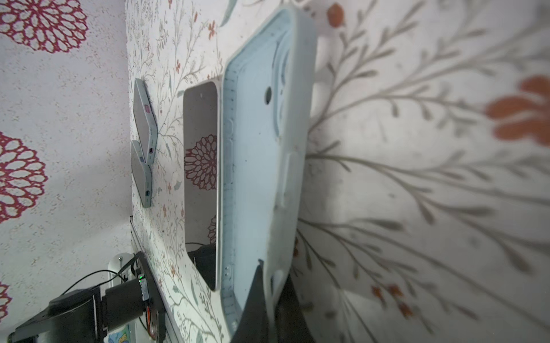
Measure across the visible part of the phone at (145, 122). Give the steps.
Real span ≈ 14.9 cm
Endpoints: (137, 78), (153, 161)
Span in the image = √((153 - 137)² + (161 - 78)²) = 85 px
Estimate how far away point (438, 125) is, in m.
0.05
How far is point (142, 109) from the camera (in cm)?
31.0
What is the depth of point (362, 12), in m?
0.07
